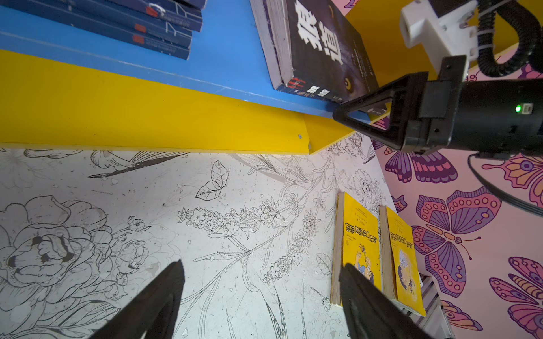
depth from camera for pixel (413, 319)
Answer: 45.4 centimeters.
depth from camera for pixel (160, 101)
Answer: 27.2 centimeters.
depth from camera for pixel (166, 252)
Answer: 22.9 centimeters.
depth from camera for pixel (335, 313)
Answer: 33.5 centimeters.
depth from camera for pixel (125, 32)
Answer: 12.7 centimeters.
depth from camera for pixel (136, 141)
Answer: 24.1 centimeters.
